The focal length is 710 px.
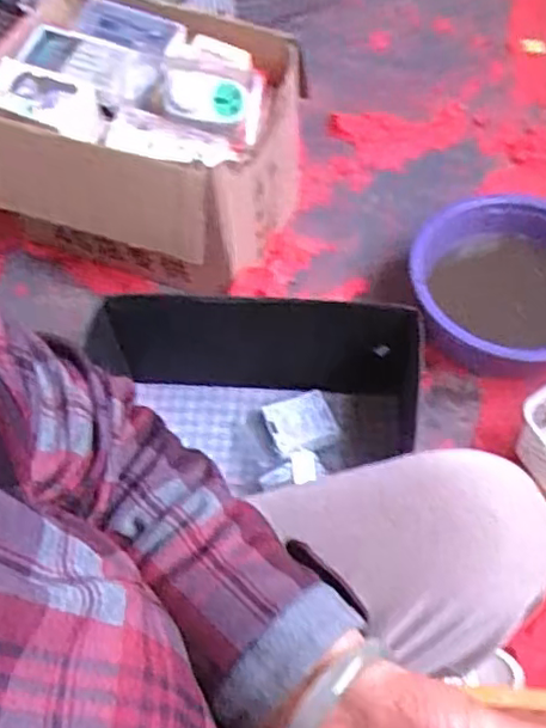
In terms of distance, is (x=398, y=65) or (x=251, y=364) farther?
(x=398, y=65)

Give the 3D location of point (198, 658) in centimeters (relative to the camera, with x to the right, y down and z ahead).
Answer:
(-3.7, 14.5, 33.4)

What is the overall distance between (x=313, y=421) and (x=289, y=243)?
38.3 cm

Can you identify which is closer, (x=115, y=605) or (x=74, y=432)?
(x=115, y=605)

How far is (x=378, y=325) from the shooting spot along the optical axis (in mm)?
910

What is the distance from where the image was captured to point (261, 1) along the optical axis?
1616mm

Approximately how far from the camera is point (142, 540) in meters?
0.35

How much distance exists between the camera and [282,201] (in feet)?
3.96

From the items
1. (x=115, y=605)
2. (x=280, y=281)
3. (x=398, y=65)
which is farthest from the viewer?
(x=398, y=65)

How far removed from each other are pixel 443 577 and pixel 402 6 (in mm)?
1501

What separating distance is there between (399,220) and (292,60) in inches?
12.26

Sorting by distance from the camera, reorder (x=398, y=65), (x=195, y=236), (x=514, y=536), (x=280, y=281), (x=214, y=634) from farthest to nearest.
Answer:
(x=398, y=65) → (x=280, y=281) → (x=195, y=236) → (x=514, y=536) → (x=214, y=634)

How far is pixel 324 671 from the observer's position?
12.12 inches

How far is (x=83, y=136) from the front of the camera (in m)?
1.00

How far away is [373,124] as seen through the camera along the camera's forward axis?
1.41 meters

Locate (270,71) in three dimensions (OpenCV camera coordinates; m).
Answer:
(-0.001, -0.409, 1.097)

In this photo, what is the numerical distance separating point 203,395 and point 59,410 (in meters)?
0.74

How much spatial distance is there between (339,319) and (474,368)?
0.752 ft

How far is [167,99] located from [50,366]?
2.469 feet

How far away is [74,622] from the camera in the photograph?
0.25 m

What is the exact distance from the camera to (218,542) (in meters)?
0.35

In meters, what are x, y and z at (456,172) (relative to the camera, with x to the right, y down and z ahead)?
(0.331, -0.332, 1.329)

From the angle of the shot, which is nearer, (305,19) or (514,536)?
(514,536)
